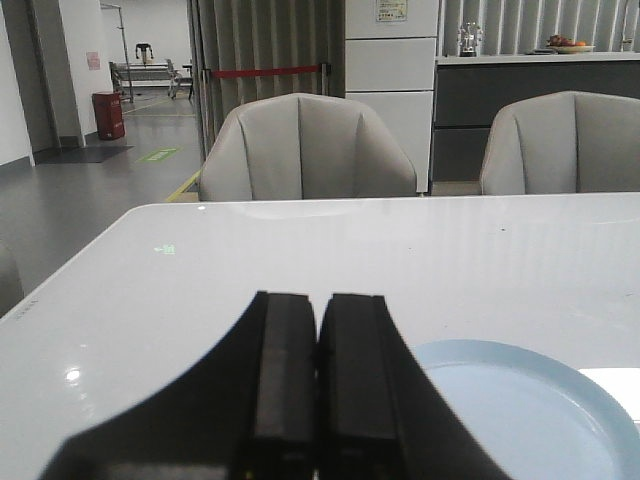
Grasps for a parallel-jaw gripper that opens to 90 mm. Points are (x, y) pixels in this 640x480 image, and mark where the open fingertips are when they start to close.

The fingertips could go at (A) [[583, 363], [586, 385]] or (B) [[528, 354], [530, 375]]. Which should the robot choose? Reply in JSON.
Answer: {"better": "B", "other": "off_balance"}

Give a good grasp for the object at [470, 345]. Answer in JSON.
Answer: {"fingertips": [[544, 388], [558, 358]]}

